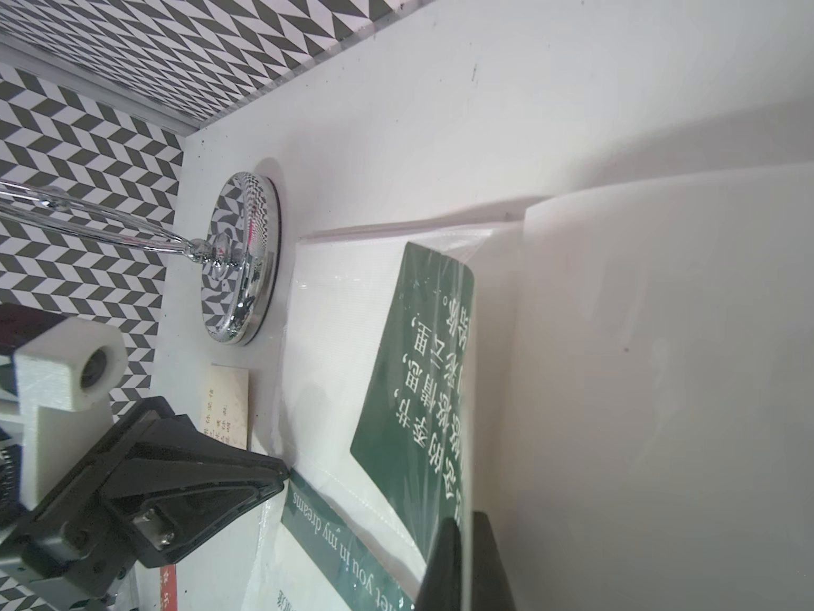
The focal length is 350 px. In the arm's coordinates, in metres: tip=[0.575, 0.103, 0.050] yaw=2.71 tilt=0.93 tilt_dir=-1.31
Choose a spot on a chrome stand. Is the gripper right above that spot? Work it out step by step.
Chrome stand: at (237, 254)
Where the gripper would land: (502, 506)
Gap right in the image ≈ -0.254 m
Gap up in the image ≈ 0.148 m
Image right, in the arm's axes = (cos(yaw), sin(yaw)) = (cos(2.71), sin(2.71)) = (-0.908, 0.418)
Image up, in the arm's axes = (-sin(yaw), cos(yaw)) = (-0.418, -0.908)
Move = gap right × image right + gap up × image up = -0.254 × (-0.908, 0.418) + 0.148 × (-0.418, -0.908) = (0.169, -0.241) m
Goal = tip + move = (0.575, 0.103) + (0.169, -0.241) = (0.744, -0.138) m
Length of the move = √(0.169² + (-0.241)²) = 0.294 m
Lined up (within 0.02 m)? 0.294 ≥ 0.02, so no
